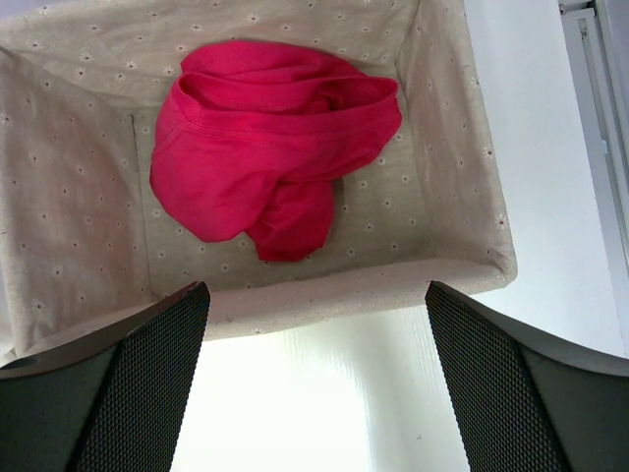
Q: Is the t-shirt @ (265, 168) too wide for the jaws at an opening of 90 mm?
A: yes
Q: In the wrist camera image, does the lined basket @ (462, 147) need to be moved right or left to be at the t-shirt @ (265, 168)?
A: left
